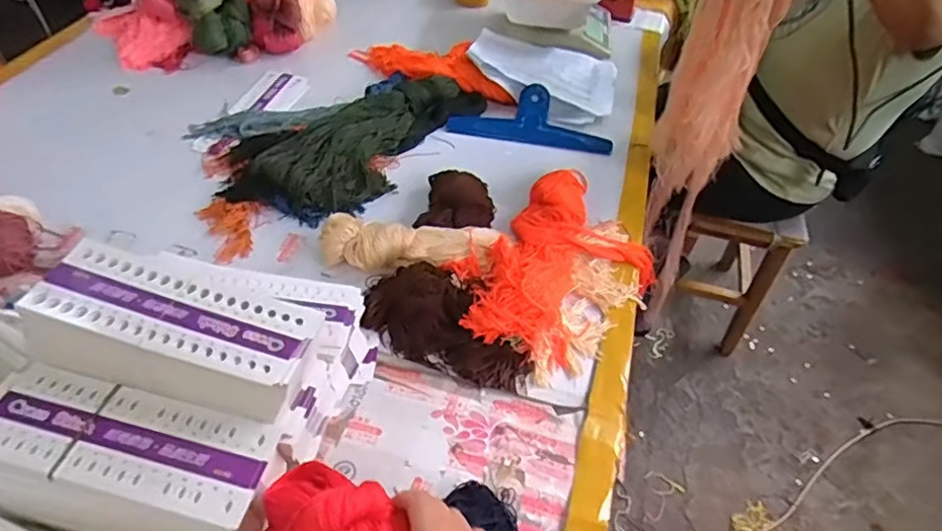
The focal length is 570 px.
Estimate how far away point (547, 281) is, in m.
0.727
